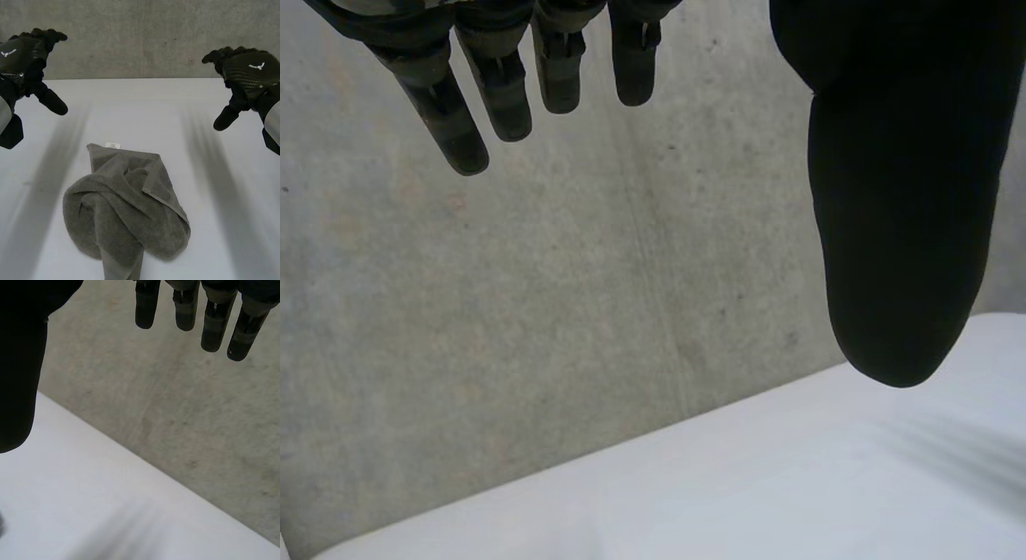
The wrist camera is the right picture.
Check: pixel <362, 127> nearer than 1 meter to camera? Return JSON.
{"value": true}
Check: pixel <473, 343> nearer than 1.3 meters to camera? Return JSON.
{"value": true}
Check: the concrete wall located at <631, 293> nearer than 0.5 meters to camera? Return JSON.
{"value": false}
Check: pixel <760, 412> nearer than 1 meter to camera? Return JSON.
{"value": true}
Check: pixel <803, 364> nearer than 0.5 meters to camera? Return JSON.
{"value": false}
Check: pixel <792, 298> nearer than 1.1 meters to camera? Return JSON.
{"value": true}
